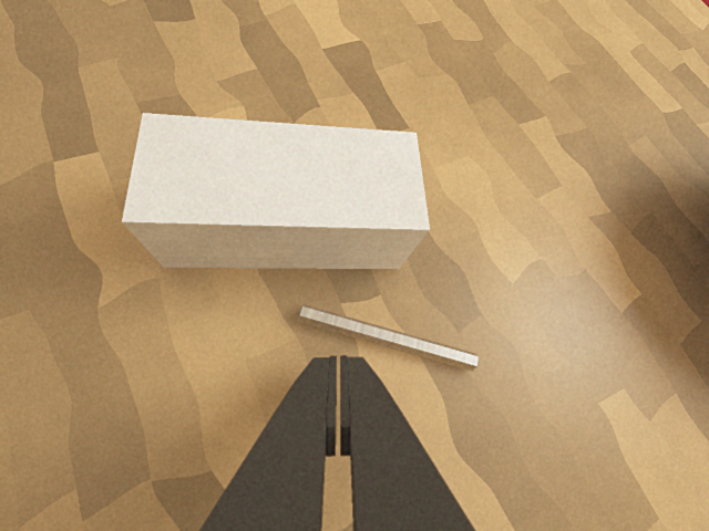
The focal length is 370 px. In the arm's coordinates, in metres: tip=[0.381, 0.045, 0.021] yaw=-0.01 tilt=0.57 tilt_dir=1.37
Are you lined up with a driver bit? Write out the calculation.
Driver bit: at (388, 337)
Going straight down, the gripper lands at: (334, 370)
Offset right in the picture ≈ 0.020 m
Offset up in the picture ≈ 0.011 m
Picture right, in the arm's axes = (cos(yaw), sin(yaw)) = (cos(-0.01), sin(-0.01)) = (1.000, -0.010)
Picture up, in the arm's axes = (-sin(yaw), cos(yaw)) = (0.010, 1.000)
Move = offset right · picture right + offset up · picture up = 0.020 · (1.000, -0.010) + 0.011 · (0.010, 1.000) = (0.020, 0.011) m
New position = tip + move = (0.381, 0.045) + (0.020, 0.011) = (0.401, 0.056) m
Distance to move = √(0.020² + 0.011²) = 0.023 m
Lined up (within 0.02 m)? 0.023 ≥ 0.02, so no
